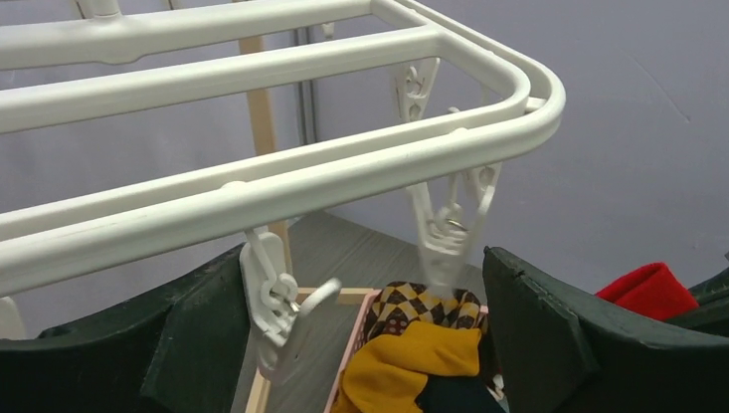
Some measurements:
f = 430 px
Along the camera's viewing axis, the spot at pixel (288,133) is eighty-three centimetres out.
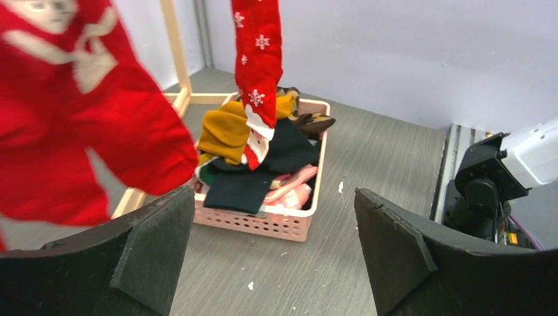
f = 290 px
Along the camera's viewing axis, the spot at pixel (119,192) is fifty centimetres out.
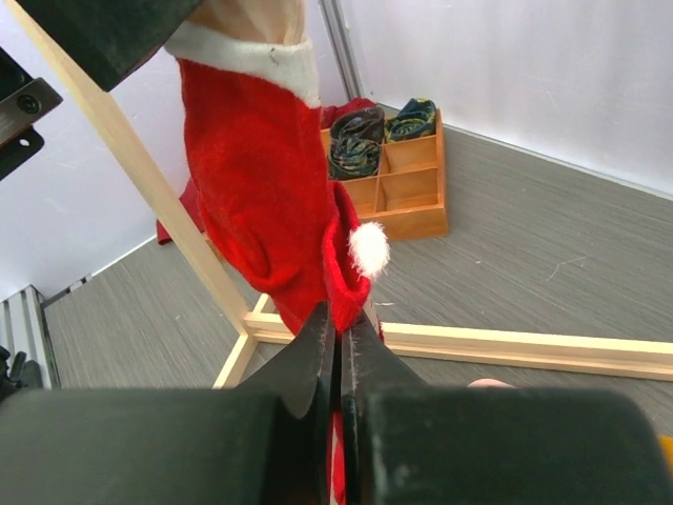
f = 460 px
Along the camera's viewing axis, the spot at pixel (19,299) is seventy-seven centimetres out.
